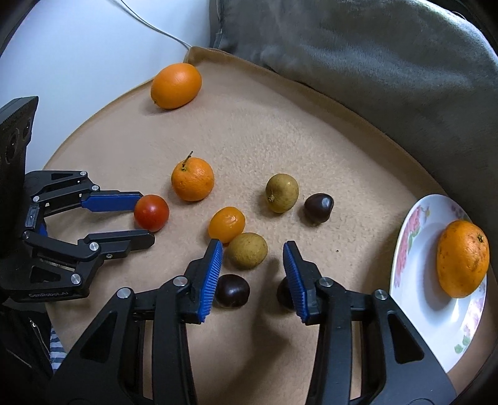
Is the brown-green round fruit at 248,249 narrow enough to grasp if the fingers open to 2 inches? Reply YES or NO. YES
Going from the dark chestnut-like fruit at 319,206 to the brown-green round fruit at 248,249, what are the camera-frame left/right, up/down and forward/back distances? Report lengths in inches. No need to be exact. 2 inches left, then 1 inch down, then 1 inch back
